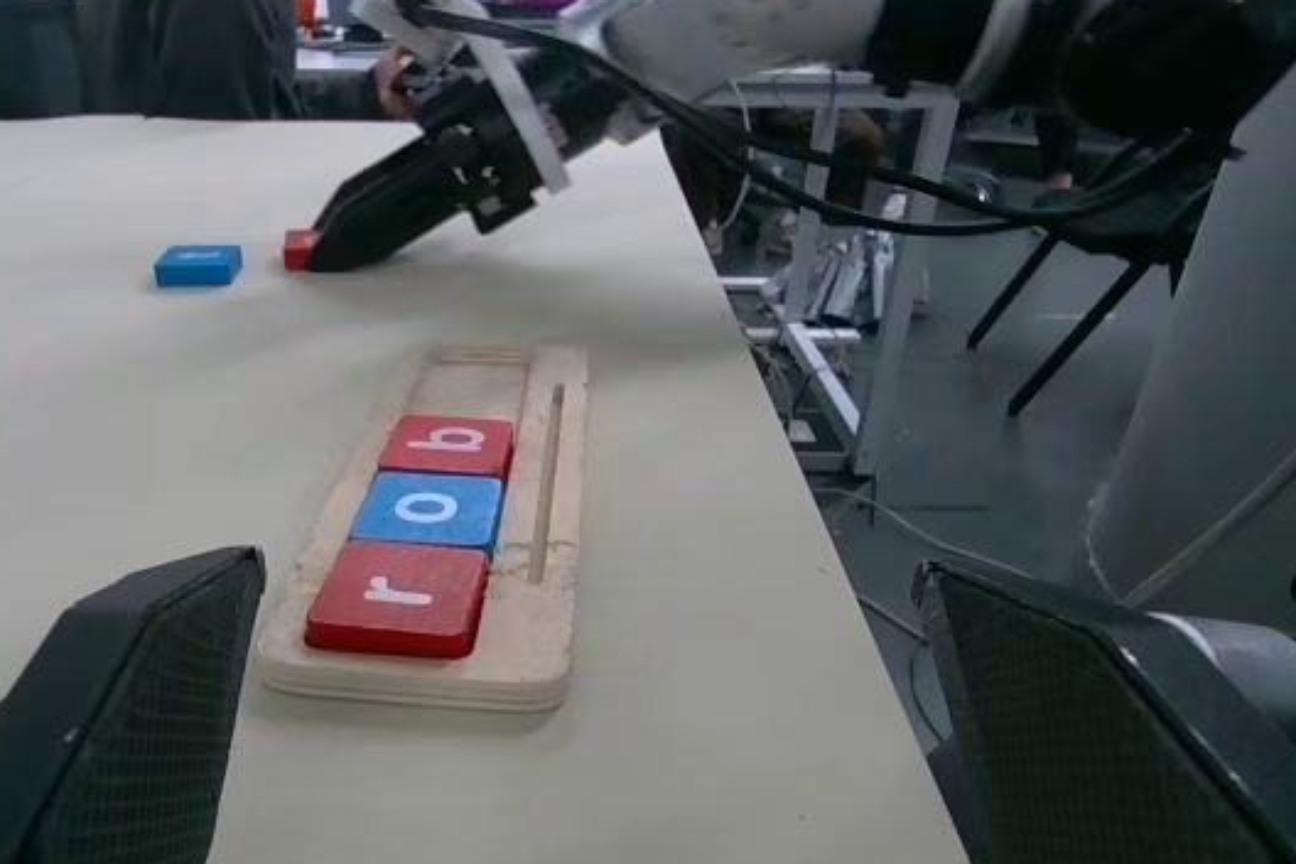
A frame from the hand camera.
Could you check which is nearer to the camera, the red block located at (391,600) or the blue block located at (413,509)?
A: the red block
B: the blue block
A
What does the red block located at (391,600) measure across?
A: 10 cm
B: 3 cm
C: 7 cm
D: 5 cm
B
